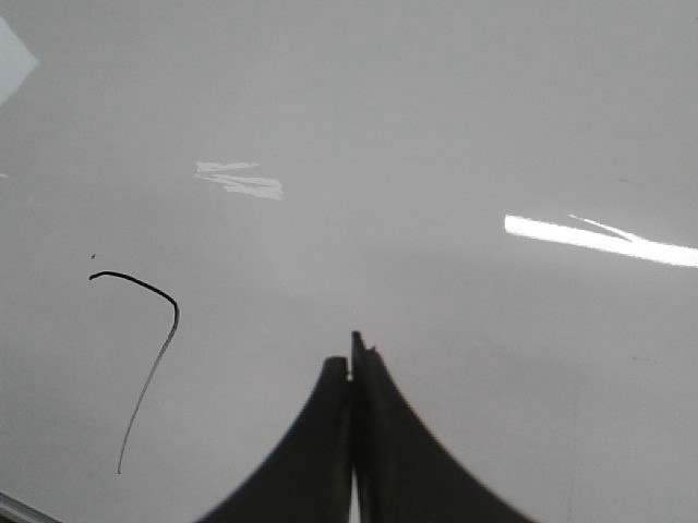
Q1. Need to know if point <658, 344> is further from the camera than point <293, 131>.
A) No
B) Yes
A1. A) No

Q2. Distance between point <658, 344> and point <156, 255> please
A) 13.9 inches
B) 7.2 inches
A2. A) 13.9 inches

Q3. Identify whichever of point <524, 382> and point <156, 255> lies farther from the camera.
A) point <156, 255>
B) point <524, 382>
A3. A) point <156, 255>

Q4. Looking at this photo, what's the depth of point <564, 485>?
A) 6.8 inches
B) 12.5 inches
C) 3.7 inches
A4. B) 12.5 inches

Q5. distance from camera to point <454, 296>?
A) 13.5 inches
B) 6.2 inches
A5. A) 13.5 inches

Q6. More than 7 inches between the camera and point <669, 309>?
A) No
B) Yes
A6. B) Yes

